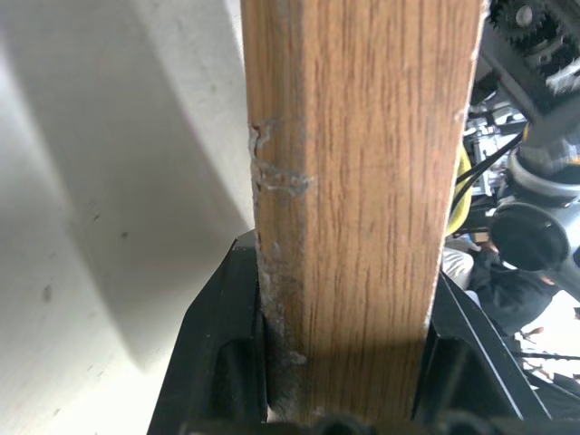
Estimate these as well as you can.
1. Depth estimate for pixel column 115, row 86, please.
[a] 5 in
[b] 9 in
a
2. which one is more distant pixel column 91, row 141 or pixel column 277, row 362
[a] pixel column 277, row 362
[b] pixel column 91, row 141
b
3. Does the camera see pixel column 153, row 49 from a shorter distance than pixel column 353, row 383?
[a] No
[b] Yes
a
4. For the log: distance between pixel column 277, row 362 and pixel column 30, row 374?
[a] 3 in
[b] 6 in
a
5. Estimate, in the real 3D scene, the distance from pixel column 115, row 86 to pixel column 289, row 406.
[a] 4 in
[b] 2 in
a
